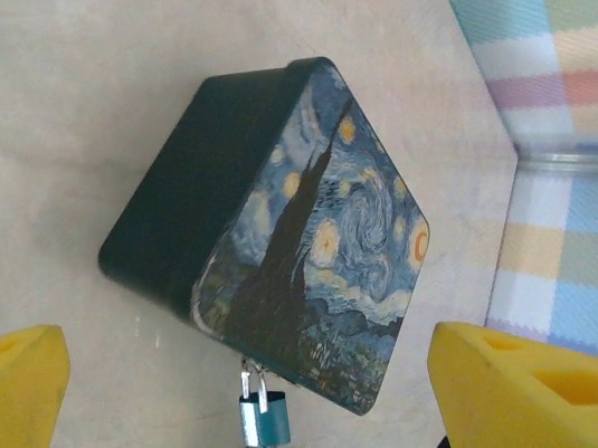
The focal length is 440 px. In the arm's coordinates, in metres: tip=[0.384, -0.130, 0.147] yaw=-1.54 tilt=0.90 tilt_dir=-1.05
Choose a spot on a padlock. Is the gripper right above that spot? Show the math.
Padlock: at (265, 417)
Where the gripper would land: (13, 253)
Gap right in the picture: about 0.094 m
Gap up in the picture: about -0.092 m
Picture right, in the arm's axes = (cos(yaw), sin(yaw)) = (cos(-1.54), sin(-1.54)) = (0.031, -1.000)
Picture up, in the arm's axes = (-sin(yaw), cos(yaw)) = (1.000, 0.031)
Move = gap right * picture right + gap up * picture up = 0.094 * (0.031, -1.000) + (-0.092) * (1.000, 0.031) = (-0.089, -0.097) m
New position = tip + move = (0.384, -0.130) + (-0.089, -0.097) = (0.295, -0.227) m
Distance to move = sqrt((-0.089)^2 + (-0.097)^2) = 0.132 m
Lined up (within 0.02 m)? 0.132 >= 0.02, so no
